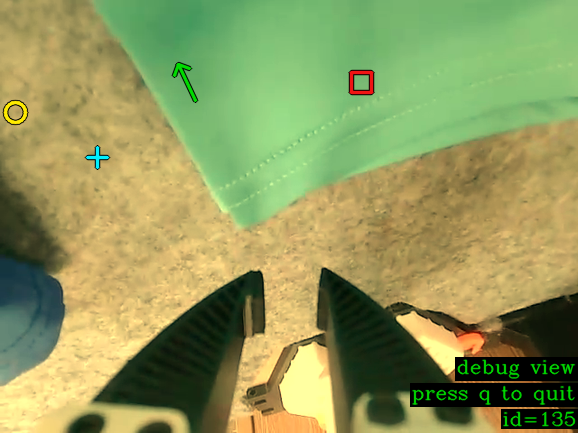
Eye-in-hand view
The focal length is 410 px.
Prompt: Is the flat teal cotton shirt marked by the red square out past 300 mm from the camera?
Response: no

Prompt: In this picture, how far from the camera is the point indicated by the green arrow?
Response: 104 mm from the camera.

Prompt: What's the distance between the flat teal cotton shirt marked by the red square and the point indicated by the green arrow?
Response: Roughly 51 mm.

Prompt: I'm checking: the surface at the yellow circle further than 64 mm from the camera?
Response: yes

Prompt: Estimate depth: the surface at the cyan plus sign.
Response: Close to 119 mm.

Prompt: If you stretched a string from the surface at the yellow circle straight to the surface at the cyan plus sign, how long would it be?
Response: Somewhere around 22 mm.

